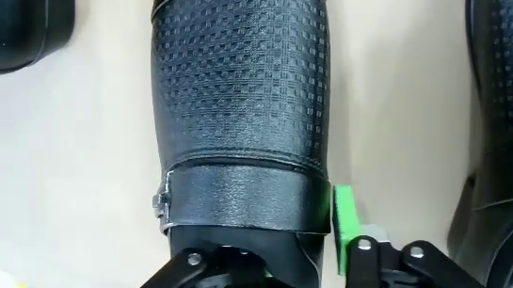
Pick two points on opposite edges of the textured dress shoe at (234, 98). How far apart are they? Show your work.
Real size ≈ 7.3 cm
Endpoints: (154, 99), (329, 98)
Apparent size = √((329 − 154)² + (99 − 98)²) = 175 px
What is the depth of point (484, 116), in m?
0.15
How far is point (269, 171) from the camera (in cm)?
11.4
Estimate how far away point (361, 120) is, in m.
0.19
